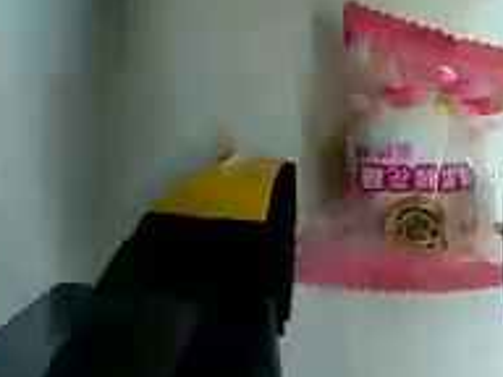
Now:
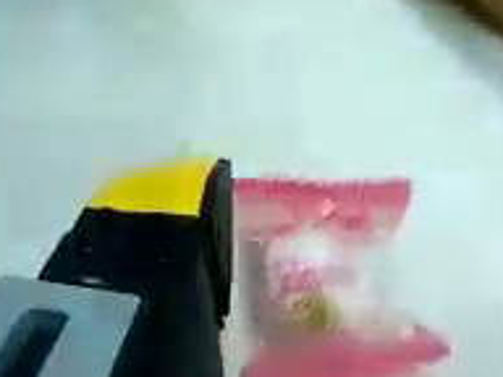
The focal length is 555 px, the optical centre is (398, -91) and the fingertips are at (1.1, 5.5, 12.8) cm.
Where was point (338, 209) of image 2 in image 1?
[467, 81]
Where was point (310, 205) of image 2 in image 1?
[438, 67]
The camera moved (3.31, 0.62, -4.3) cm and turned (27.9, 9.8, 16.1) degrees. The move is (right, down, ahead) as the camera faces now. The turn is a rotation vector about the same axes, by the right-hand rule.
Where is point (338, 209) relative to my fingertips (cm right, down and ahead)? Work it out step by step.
In image 1: (467, 81)
Lens distortion: too large to triangulate
Estimated depth ≈ 14.1 cm
Right of the camera ≈ -1.7 cm
Down from the camera ≈ 8.6 cm
Offset = (right, down, depth) − fingertips = (-1.7, 8.6, 14.1) − (1.1, 5.5, 12.8) = (-2.8, 3.1, 1.3) cm
Is that point where the fingertips would close? no
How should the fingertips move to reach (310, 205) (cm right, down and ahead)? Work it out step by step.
In image 1: (438, 67)
Lens distortion: too large to triangulate
Estimated depth ≈ 14.1 cm
Right of the camera ≈ -2.5 cm
Down from the camera ≈ 8.5 cm
Offset = (right, down, depth) − fingertips = (-2.5, 8.5, 14.1) − (1.1, 5.5, 12.8) = (-3.6, 3.0, 1.3) cm
Is that point where the fingertips would close? no
